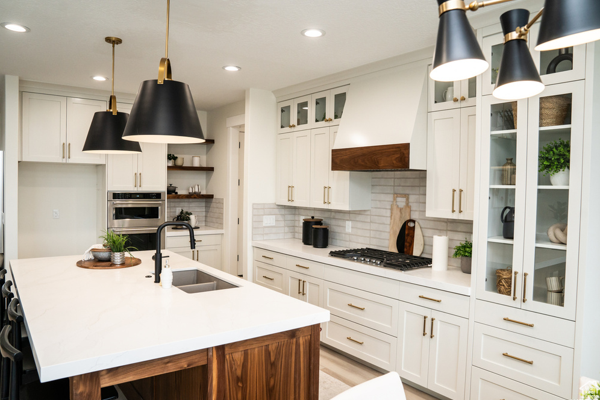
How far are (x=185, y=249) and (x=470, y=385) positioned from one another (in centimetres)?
382

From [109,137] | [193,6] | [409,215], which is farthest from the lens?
[409,215]

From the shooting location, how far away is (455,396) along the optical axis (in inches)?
110

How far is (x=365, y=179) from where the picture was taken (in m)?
4.07

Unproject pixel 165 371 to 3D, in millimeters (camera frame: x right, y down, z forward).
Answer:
(-512, 655, 1589)

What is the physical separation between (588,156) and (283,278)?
2873 mm

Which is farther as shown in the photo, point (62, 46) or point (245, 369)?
point (62, 46)

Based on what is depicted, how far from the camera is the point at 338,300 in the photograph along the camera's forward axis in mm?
3654

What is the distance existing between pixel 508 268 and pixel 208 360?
6.13 ft

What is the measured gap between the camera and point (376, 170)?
3.91m

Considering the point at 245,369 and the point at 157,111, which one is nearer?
the point at 245,369

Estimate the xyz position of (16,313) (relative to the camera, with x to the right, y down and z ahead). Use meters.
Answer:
(-1.29, 0.52, 1.90)

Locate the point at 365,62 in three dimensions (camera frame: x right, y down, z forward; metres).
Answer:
(0.57, -1.19, 3.62)

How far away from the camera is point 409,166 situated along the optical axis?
3189mm

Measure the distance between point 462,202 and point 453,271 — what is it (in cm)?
55

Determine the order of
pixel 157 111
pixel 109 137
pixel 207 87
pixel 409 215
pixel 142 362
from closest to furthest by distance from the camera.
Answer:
pixel 142 362 → pixel 157 111 → pixel 109 137 → pixel 409 215 → pixel 207 87

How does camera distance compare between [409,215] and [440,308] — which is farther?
[409,215]

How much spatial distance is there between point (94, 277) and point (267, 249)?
2.07 meters

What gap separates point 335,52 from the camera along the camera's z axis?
3377 millimetres

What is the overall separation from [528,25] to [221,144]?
499 cm

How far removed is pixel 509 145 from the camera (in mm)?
2549

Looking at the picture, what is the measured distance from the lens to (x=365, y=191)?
13.4ft

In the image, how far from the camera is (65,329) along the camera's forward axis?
5.59 feet
